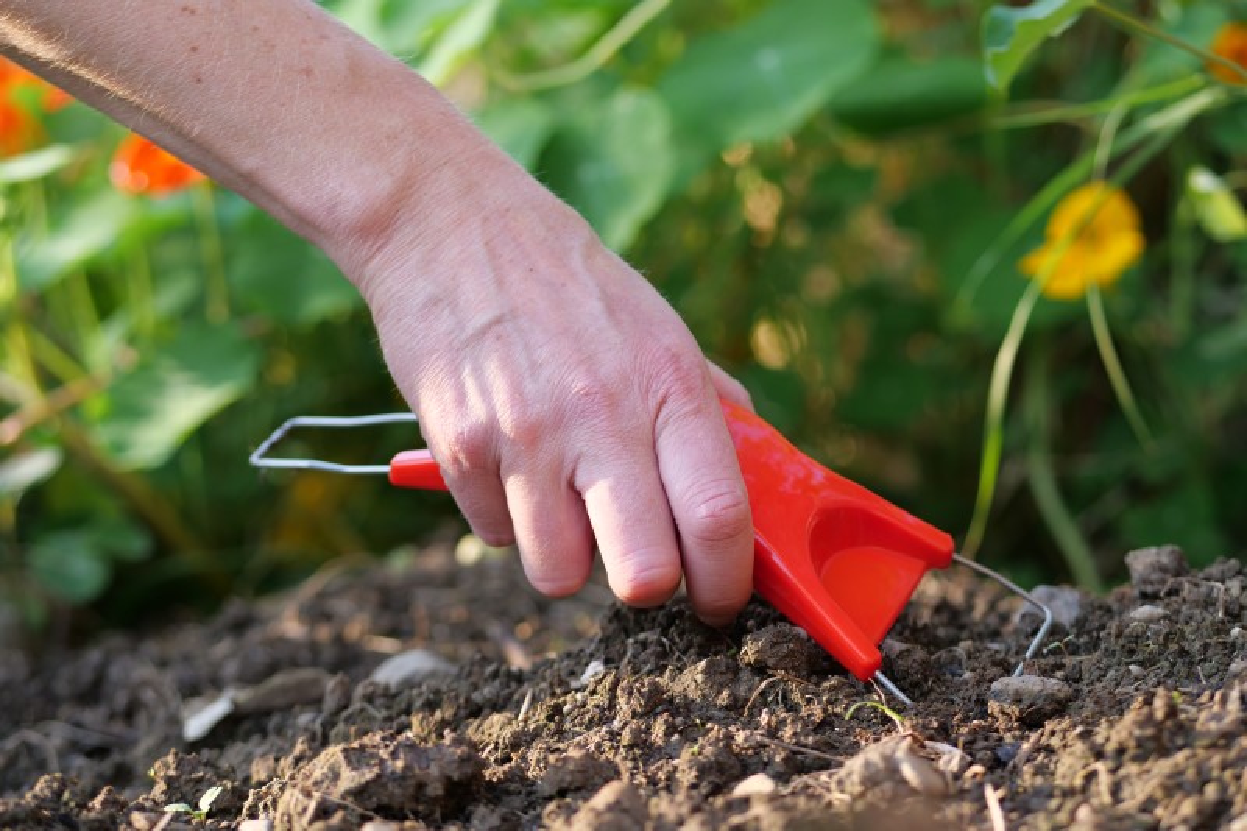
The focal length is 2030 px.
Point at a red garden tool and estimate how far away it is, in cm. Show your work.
Position in the image: (794, 540)
Edges: (289, 421), (1049, 615)
Apparent size = sqrt((1049 - 289)**2 + (615 - 421)**2) = 784 px
Physical size ~ 22.0 cm
Distance from the camera = focal length * physical size / apparent size = 2030 * 22.0 / 784 = 57.0 cm
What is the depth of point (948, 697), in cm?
55.1
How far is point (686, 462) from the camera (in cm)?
52.9
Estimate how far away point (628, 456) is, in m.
0.528
